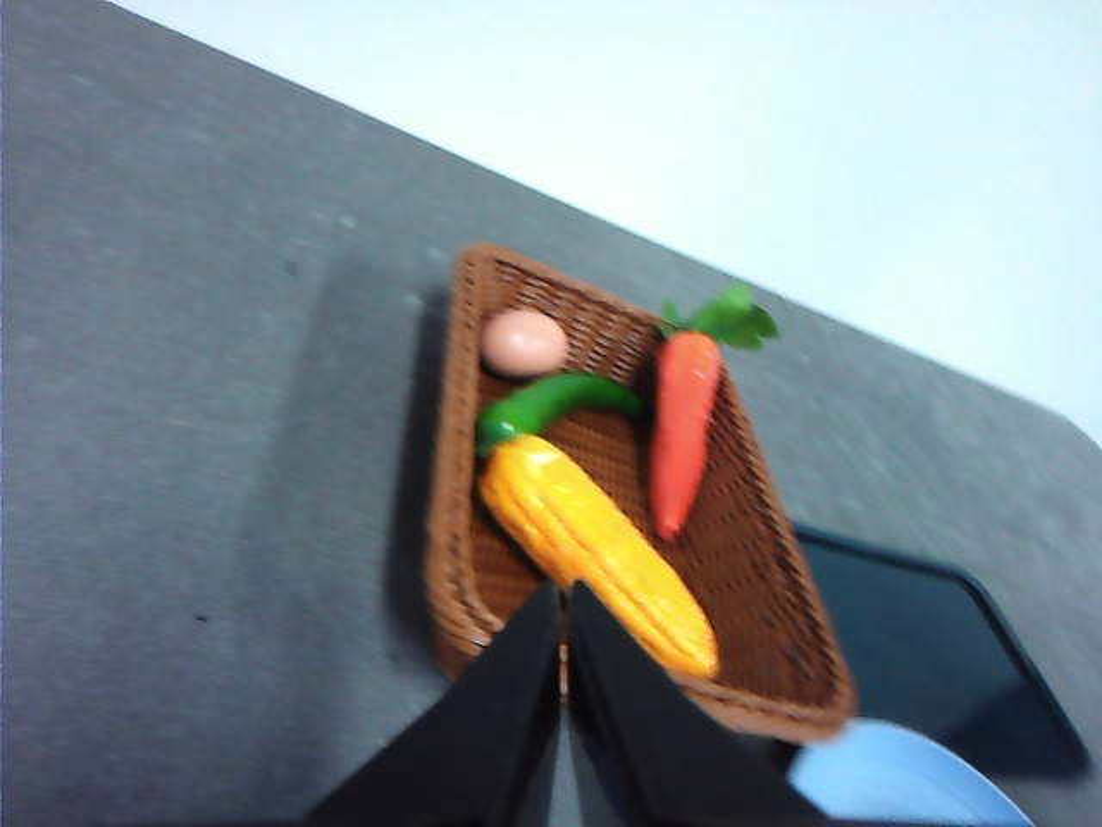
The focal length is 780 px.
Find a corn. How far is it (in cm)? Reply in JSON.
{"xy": [557, 512], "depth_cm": 35.1}
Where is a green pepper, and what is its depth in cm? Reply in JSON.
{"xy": [529, 409], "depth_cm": 41.9}
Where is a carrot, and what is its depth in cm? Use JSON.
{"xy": [691, 360], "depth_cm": 48.6}
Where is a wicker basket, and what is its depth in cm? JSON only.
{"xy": [782, 684], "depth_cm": 35.3}
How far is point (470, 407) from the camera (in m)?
0.35
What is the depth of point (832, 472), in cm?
63.6
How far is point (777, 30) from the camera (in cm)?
71.1
